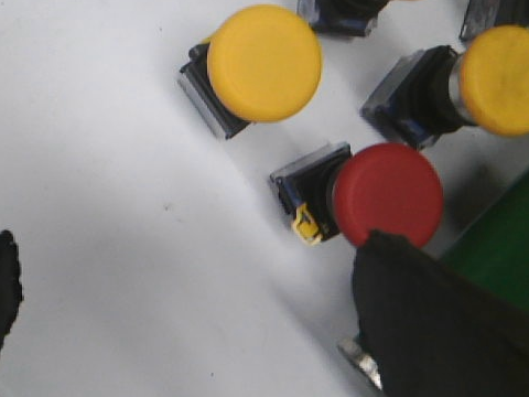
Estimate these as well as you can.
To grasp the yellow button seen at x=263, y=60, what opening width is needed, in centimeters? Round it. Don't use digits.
four centimetres
